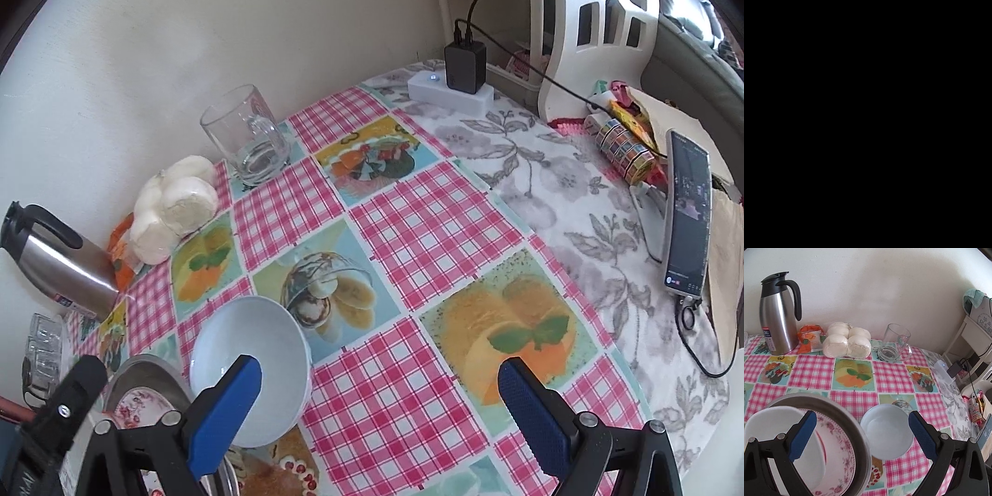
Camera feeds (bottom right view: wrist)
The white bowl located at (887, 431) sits 22.6 centimetres from the camera.
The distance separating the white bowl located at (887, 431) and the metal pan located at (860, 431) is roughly 7.6 centimetres.
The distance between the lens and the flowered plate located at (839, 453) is 16.6 centimetres.
